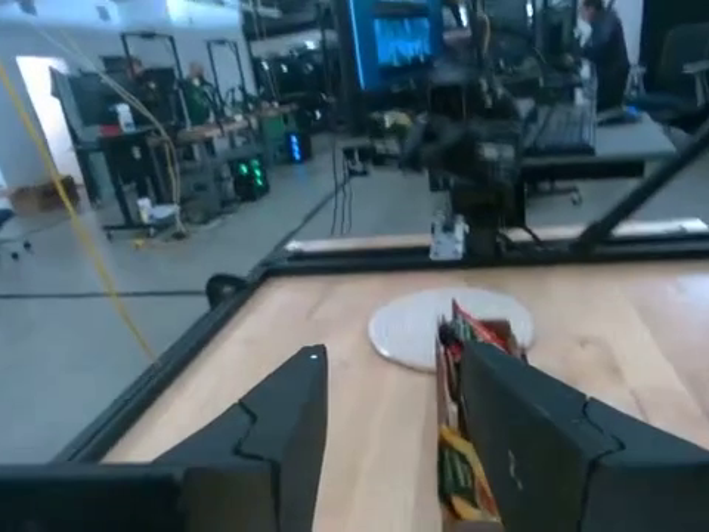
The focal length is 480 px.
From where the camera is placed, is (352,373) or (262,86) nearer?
(352,373)

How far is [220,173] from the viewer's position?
192.33 inches

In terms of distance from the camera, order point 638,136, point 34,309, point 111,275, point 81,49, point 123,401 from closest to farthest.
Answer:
point 123,401 → point 638,136 → point 34,309 → point 111,275 → point 81,49

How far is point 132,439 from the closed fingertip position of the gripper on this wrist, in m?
0.46

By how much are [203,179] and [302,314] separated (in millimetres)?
4469

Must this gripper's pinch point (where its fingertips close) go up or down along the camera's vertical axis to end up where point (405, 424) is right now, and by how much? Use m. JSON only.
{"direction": "down", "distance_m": 0.126}

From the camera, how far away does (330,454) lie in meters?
0.42

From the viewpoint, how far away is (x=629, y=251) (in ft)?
2.27

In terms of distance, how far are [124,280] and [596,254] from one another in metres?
3.39

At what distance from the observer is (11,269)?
4.04 meters

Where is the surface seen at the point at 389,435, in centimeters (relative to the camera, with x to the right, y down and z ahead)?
(3.1, 15.2, 43.0)

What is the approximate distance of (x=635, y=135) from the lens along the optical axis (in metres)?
1.16

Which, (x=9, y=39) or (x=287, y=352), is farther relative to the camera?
(x=9, y=39)

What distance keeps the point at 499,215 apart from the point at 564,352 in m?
0.29

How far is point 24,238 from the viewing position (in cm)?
478.8

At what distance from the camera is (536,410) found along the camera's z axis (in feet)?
0.23

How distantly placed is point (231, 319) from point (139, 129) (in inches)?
169.44

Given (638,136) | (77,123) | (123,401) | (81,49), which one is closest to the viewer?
(123,401)

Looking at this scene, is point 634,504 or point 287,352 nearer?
point 634,504

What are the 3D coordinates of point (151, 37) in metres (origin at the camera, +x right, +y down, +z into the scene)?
(-2.068, -2.321, 4.818)

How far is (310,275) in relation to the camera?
807mm

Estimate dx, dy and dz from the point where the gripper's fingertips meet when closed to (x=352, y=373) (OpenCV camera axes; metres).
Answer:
(-0.011, 0.098, 0.417)

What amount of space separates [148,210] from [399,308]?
4382mm

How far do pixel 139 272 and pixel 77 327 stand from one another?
83.0 centimetres

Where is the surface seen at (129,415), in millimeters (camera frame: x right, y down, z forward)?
(-235, 156, 490)

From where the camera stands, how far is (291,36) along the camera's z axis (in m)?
5.06

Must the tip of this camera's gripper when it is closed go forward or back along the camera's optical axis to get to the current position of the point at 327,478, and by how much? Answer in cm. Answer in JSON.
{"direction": "forward", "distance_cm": 28.3}
